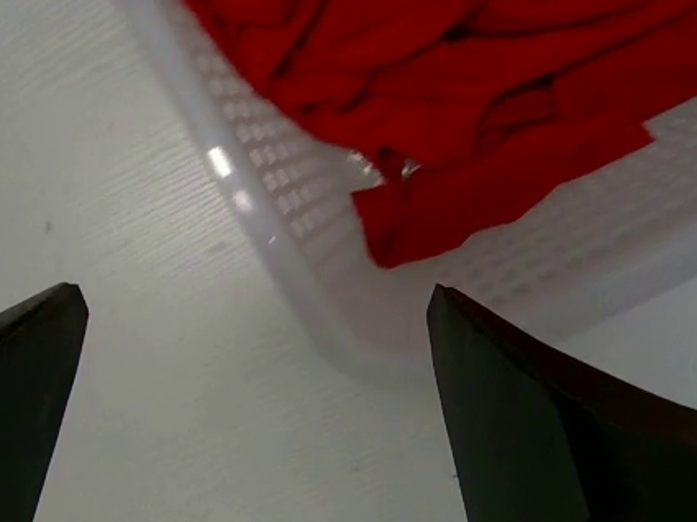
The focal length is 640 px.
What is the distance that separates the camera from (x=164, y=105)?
0.328m

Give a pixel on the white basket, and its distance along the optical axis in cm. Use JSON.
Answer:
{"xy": [282, 214], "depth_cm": 23.9}

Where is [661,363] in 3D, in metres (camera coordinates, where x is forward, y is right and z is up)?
(0.337, 0.155, -0.051)

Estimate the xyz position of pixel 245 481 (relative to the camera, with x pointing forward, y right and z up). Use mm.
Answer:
(354, -57, -121)

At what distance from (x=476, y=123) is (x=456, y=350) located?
6.55 inches

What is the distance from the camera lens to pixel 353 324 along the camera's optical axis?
9.37 inches

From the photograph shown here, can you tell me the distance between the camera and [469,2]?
241 millimetres

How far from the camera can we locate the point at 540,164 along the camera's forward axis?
0.909ft

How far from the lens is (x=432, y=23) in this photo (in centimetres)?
24.1

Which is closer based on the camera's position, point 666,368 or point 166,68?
point 166,68

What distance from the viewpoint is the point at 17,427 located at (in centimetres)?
10.9

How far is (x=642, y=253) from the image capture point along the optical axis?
0.229 m

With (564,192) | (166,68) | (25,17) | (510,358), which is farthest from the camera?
(25,17)

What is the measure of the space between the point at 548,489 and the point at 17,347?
8.8 cm

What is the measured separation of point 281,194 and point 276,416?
15.1cm

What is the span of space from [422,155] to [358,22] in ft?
0.216

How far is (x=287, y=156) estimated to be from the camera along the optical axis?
26.0cm

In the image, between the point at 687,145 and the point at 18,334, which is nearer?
the point at 18,334
